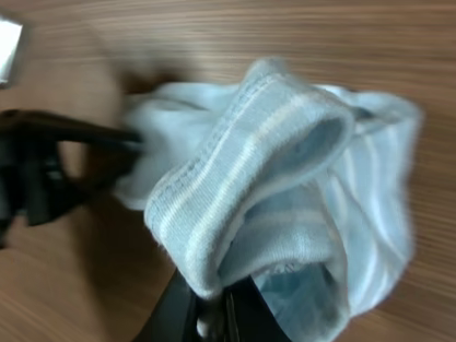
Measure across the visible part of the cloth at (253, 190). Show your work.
Physical size ≈ 16.7 cm
Edges: (142, 155), (411, 240)
Apparent size = √((411 - 142)² + (240 - 155)²) = 282 px
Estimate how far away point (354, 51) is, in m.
0.187
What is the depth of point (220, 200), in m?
0.078
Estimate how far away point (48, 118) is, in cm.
22.4
